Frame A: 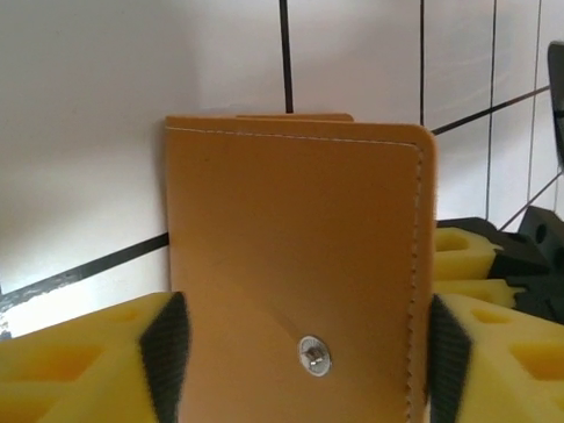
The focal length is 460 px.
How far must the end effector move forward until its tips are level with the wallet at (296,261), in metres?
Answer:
~0.011 meters
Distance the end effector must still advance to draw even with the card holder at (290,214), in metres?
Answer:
~0.015 meters
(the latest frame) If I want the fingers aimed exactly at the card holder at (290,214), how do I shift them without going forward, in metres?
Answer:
0.003 meters to the left; 0.014 meters up
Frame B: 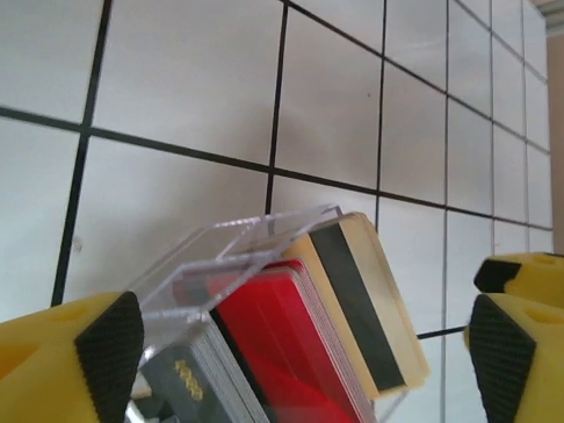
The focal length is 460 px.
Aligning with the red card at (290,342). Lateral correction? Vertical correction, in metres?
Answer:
0.005 meters to the left; 0.071 meters down
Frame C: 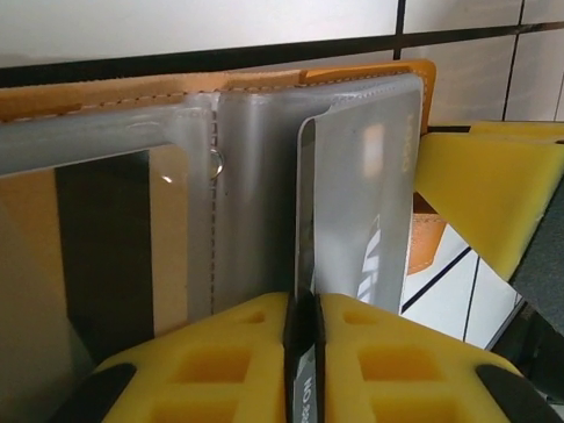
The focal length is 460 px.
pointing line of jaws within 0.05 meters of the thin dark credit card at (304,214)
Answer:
Yes
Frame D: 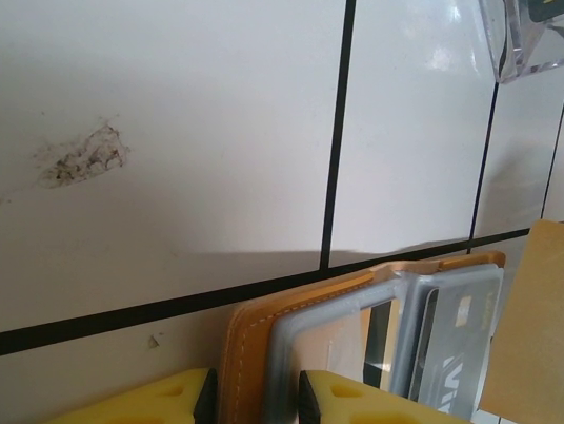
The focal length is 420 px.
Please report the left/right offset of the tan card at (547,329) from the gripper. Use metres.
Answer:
0.118 meters to the right
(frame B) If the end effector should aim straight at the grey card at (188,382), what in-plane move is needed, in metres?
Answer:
0.037 meters to the left; 0.062 meters down
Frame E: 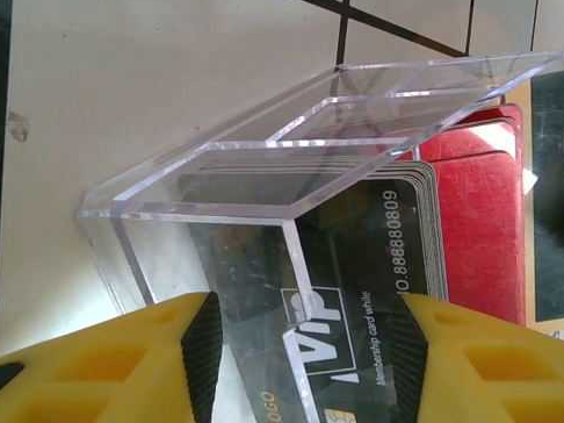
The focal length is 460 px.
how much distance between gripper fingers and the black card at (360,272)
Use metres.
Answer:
~0.020 meters
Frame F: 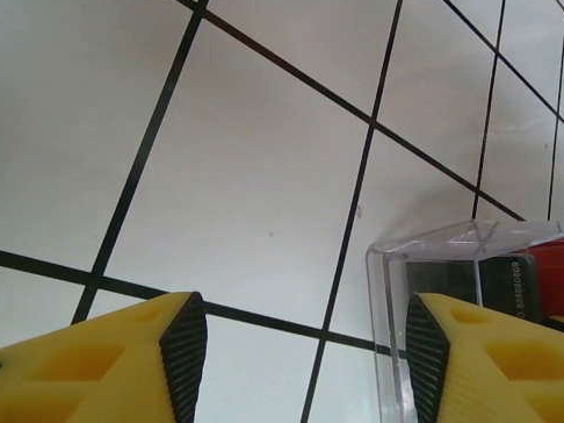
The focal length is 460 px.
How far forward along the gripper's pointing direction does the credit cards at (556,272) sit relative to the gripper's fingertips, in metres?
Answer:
~0.107 meters
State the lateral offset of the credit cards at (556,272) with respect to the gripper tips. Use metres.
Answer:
0.126 meters to the right
